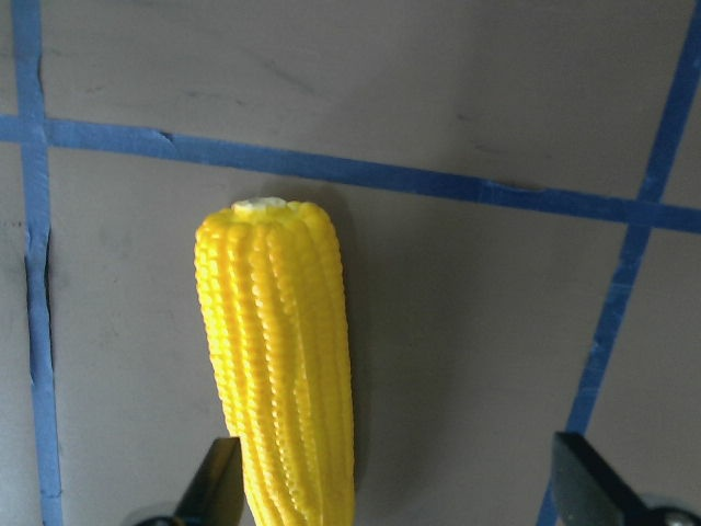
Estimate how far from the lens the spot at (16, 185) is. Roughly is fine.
around 20 centimetres
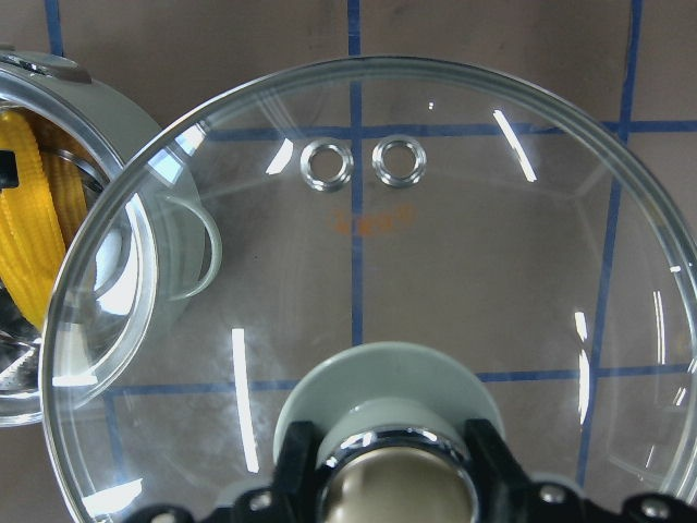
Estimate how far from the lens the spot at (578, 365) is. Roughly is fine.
around 49 centimetres
